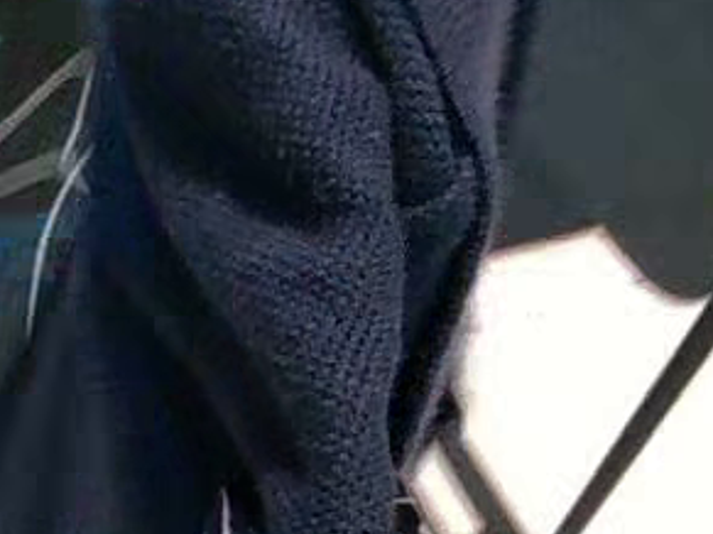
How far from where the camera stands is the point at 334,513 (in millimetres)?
75

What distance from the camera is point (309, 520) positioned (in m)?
0.07

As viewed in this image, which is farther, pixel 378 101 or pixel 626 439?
pixel 626 439

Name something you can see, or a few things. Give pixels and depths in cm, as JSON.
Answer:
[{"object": "knit fabric", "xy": [297, 233], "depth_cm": 7.9}]

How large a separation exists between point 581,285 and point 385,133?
3.528 ft

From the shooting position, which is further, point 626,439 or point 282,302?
point 626,439

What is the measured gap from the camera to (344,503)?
75 millimetres

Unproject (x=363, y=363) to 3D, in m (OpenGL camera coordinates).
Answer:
(0.000, -0.008, -0.078)

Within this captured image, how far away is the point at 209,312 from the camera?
0.282 feet

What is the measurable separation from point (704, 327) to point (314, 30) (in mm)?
549

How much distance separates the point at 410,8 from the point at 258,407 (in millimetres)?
34

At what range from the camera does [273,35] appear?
0.08 meters

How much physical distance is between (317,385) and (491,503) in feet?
2.65

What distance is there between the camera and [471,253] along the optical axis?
0.298 ft

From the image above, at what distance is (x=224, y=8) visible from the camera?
7.9 cm

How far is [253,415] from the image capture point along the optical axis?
0.08 m

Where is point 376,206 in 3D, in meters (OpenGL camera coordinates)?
(0.001, 0.005, -0.080)
